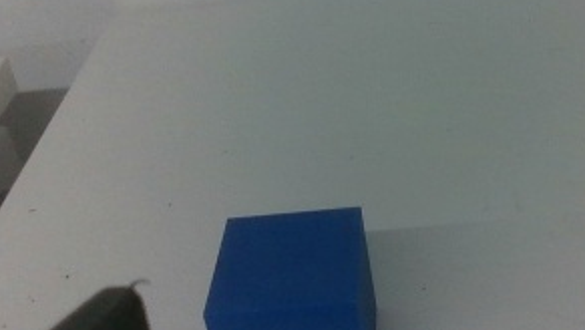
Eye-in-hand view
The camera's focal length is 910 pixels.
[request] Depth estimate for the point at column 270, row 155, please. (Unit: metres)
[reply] 0.463 m
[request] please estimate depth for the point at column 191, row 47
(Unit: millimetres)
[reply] 582 mm
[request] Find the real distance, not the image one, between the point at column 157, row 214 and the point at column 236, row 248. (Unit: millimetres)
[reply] 127 mm
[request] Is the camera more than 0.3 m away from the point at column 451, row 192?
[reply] Yes
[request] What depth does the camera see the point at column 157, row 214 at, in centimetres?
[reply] 43.9 cm
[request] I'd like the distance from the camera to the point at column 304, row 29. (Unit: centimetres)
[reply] 57.8 cm
